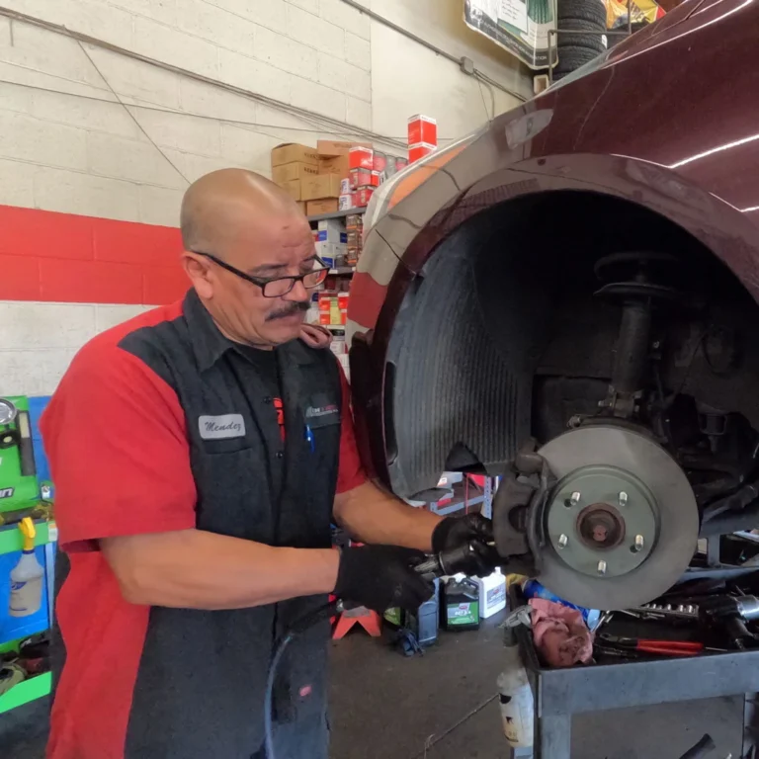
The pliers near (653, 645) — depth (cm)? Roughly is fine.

170 centimetres

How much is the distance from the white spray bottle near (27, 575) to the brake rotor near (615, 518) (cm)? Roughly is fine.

170 centimetres

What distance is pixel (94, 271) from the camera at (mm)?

2860 millimetres

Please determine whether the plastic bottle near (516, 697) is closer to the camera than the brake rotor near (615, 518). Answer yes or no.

No

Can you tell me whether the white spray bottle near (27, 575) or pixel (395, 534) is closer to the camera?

Pixel (395, 534)

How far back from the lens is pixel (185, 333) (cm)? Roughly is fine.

149 centimetres

